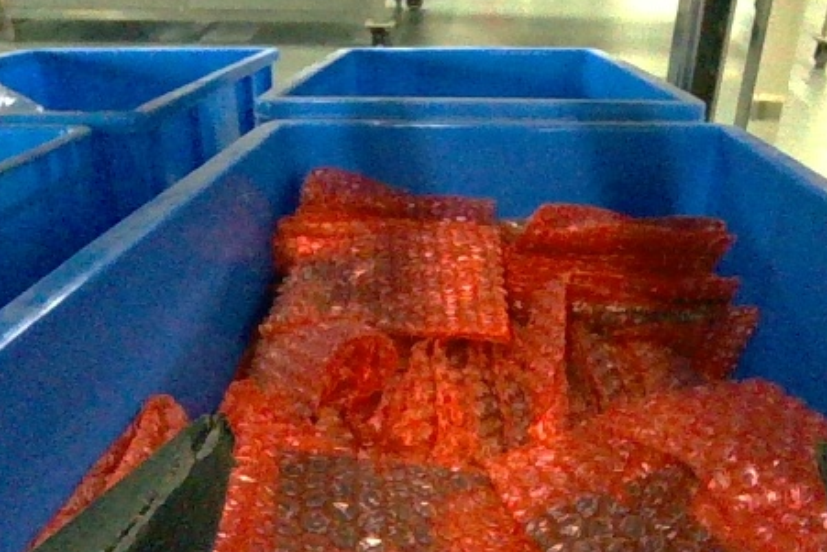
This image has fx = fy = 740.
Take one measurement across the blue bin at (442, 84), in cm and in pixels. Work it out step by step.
Actual size ≈ 35.4 cm
Edges: (288, 85), (666, 83)
Size in pixels = √((666 − 288)² + (85 − 83)²) = 378 px
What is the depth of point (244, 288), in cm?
43.8
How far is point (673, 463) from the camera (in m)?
0.280
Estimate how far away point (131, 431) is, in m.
0.290
